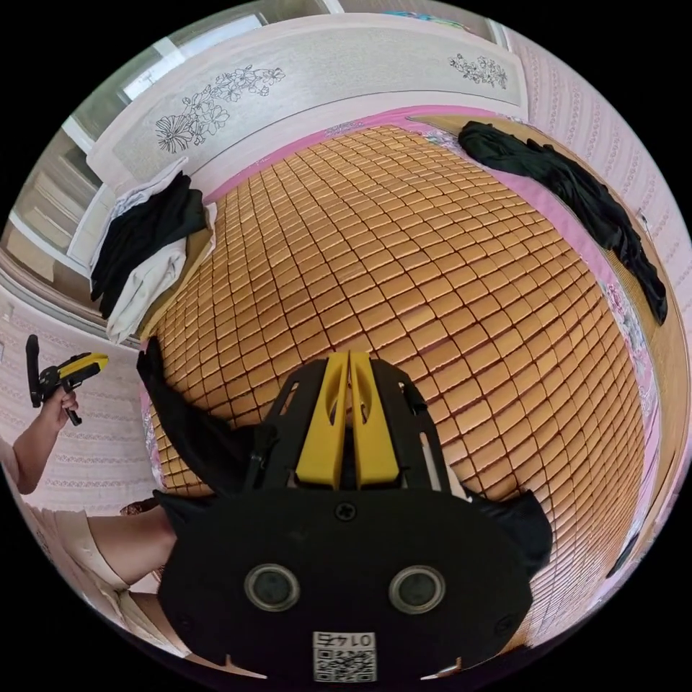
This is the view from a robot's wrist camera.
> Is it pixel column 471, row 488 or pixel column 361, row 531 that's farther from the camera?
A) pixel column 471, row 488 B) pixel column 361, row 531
A)
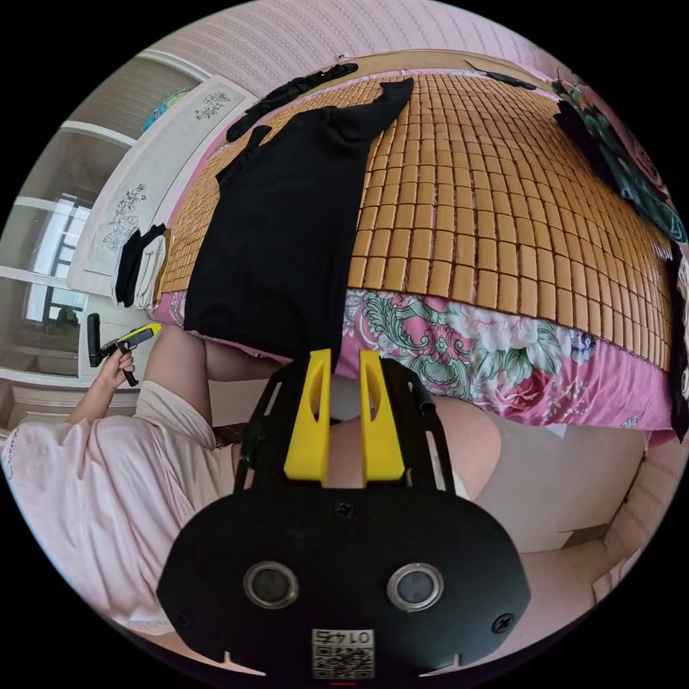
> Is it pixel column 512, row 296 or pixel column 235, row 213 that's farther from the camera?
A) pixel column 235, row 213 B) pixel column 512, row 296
A)
